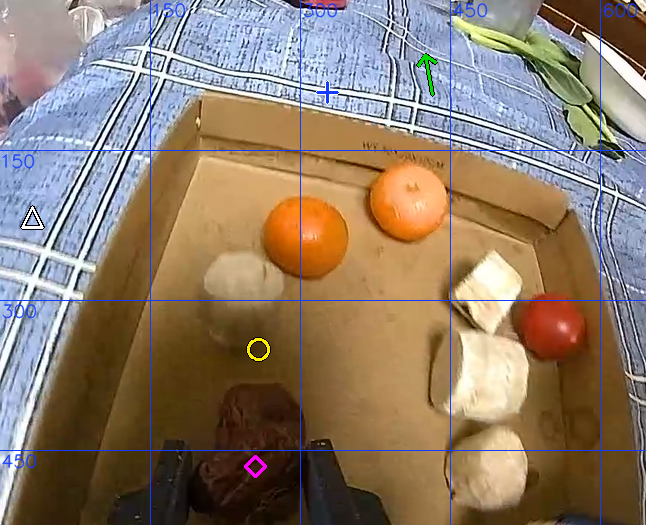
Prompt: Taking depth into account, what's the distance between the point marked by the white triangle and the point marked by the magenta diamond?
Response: About 15.1 centimetres

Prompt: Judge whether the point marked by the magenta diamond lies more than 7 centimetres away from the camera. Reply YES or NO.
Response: YES

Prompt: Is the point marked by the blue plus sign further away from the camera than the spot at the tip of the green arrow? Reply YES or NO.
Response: NO

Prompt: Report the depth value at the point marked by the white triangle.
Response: About 17.6 centimetres

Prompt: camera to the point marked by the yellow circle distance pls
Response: About 16.9 centimetres

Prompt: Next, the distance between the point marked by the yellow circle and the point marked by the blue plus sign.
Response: About 18.2 centimetres

